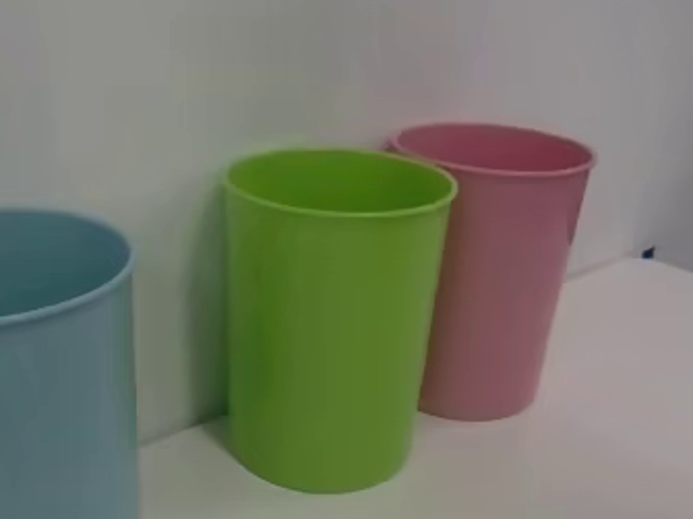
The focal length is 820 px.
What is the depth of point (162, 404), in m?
0.665
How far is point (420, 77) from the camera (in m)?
0.692
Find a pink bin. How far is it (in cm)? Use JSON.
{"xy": [516, 214], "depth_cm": 61.6}
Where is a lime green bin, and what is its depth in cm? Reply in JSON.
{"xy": [329, 288], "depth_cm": 53.3}
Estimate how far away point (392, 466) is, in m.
0.630
